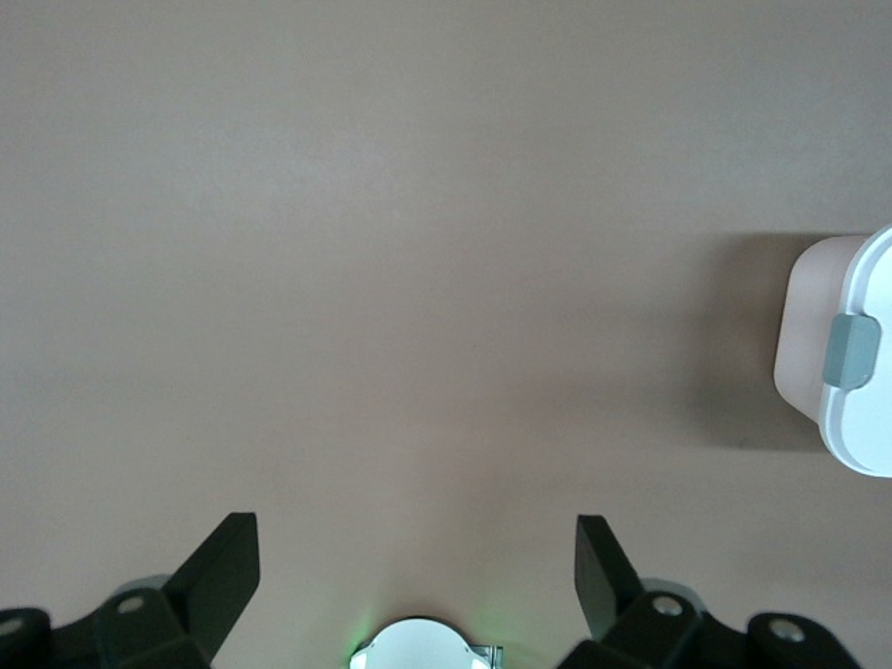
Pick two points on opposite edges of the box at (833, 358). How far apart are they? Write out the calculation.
Actual size ≈ 21.5 cm
Edge pixels: (833, 237), (833, 455)
Size in the image = 455 − 237 = 218 px
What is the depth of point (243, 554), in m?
0.142
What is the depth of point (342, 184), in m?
0.604
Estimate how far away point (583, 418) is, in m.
0.650
